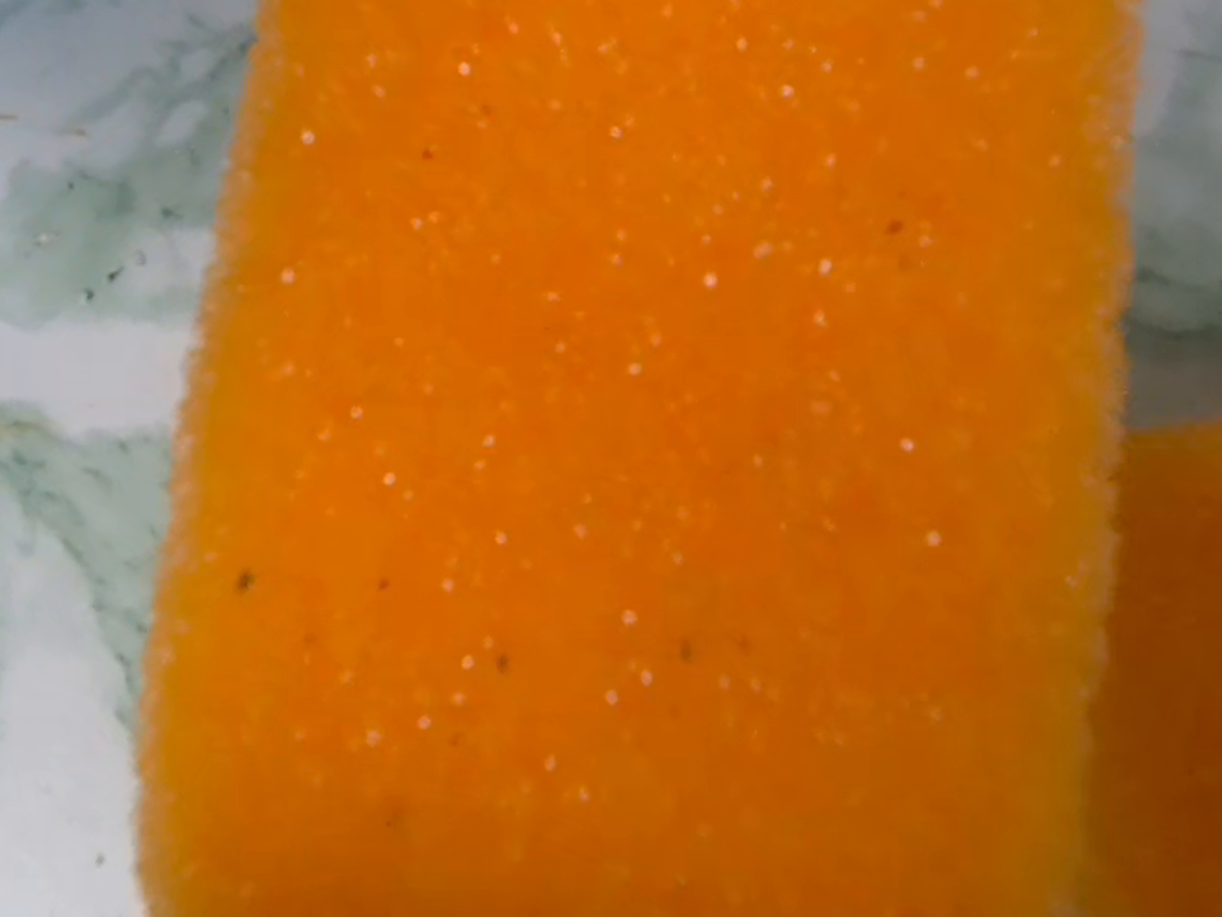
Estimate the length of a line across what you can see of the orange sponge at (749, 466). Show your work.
Real size ≈ 6.9 cm
Endpoints: (191, 390), (1110, 515)
Apparent size = √((1110 − 191)² + (515 − 390)²) = 927 px
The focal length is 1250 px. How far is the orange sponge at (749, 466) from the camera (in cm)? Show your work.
Depth = focal length × real size ÷ apparent size = 1250 × 6.9 ÷ 927 = 9.3 cm
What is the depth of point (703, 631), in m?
0.088
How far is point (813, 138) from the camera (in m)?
0.097
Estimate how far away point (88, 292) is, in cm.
18.0
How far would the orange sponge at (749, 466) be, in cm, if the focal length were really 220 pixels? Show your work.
Depth = focal length × real size ÷ apparent size = 220 × 6.9 ÷ 927 = 1.6 cm
